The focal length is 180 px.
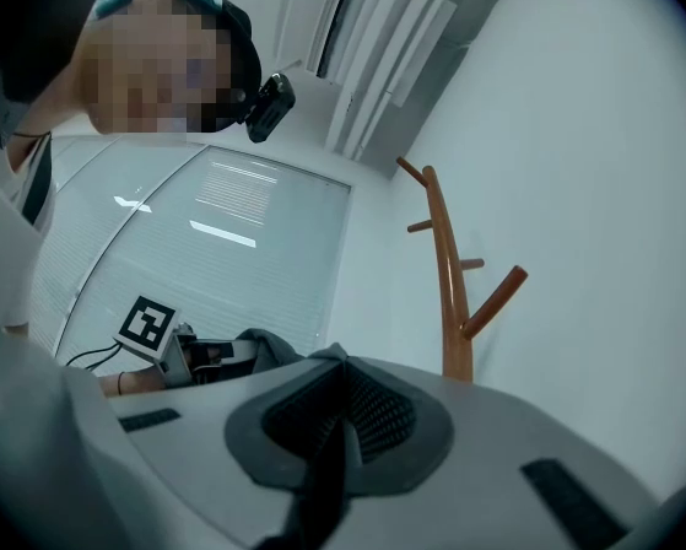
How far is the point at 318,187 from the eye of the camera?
1.133 m

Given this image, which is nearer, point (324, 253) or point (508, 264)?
point (508, 264)

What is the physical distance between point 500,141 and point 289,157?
1.271 m

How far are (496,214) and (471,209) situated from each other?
10.5 centimetres

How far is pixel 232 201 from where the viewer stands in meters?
0.885

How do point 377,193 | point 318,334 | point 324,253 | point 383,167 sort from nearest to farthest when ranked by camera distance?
1. point 318,334
2. point 324,253
3. point 377,193
4. point 383,167

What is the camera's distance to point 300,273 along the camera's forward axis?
0.809 meters

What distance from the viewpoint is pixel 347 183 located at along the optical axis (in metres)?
1.202

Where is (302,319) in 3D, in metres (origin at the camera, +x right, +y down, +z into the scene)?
(-0.159, 0.177, 0.712)

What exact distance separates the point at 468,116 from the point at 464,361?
914mm

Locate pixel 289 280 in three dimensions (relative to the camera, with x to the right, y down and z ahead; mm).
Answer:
(-231, 24, 778)

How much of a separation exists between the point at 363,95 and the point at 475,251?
131.6cm

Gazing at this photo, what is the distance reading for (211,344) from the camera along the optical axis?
0.594 feet

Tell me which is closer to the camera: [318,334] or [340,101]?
[318,334]

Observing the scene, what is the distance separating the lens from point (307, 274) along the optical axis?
2.674 feet

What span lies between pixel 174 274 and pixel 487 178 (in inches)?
46.71

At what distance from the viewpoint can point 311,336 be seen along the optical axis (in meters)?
0.687

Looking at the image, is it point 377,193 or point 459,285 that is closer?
point 459,285

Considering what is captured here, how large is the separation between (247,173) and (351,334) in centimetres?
113.2

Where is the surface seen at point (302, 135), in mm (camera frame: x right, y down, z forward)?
(-370, -1258, 1414)

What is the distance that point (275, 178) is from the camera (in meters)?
1.064

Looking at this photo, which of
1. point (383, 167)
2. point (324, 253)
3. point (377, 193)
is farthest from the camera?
point (383, 167)

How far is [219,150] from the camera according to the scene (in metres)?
1.064
